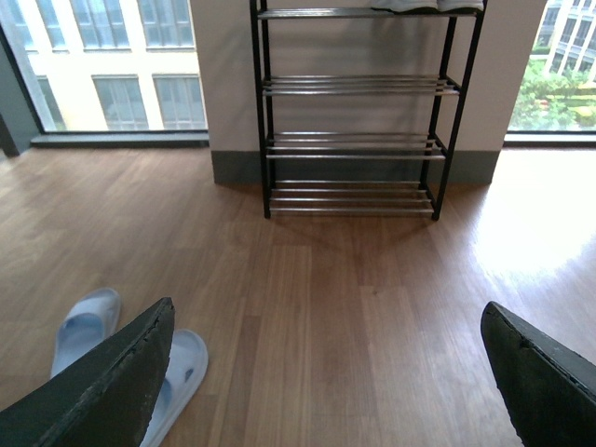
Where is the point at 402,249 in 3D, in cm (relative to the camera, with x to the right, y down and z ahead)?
(27.2, 5.5, 96.5)

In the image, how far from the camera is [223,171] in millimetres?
1264

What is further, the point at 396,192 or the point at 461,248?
the point at 396,192

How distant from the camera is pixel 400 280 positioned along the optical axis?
86.0 cm

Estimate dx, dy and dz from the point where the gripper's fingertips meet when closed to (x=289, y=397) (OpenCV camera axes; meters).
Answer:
(-0.023, 0.263, 0.523)

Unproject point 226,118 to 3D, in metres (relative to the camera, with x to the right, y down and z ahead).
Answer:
(-0.222, -0.340, 1.151)

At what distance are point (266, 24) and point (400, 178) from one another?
63.5 cm

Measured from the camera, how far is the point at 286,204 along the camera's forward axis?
116.6 centimetres

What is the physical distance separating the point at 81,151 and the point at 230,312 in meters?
1.243

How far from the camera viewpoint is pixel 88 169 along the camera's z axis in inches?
56.04

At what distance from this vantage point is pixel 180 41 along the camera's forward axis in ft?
4.647

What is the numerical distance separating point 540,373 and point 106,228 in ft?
3.782

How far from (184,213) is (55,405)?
1.119 meters

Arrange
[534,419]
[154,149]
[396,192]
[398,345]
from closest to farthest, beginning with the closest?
1. [534,419]
2. [398,345]
3. [396,192]
4. [154,149]

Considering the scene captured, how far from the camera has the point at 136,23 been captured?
4.527ft

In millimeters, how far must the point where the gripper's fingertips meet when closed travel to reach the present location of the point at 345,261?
836

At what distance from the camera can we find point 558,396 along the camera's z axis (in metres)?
0.073

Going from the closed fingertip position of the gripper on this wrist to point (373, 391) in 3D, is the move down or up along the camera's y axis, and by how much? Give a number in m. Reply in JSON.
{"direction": "down", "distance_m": 0.257}

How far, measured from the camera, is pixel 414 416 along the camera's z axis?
59.4cm

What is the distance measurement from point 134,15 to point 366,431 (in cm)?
153.8

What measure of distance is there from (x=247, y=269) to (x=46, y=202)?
0.785m

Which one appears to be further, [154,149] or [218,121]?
[154,149]

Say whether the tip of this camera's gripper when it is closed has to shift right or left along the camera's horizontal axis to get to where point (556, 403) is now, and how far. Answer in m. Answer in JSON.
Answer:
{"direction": "right", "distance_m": 0.044}

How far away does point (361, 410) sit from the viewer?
604mm

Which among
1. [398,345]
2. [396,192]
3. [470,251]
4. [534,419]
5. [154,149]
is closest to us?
[534,419]

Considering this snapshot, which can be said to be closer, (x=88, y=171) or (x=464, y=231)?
(x=464, y=231)

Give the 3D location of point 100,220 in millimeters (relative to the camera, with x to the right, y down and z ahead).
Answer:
(-591, -24, 1101)
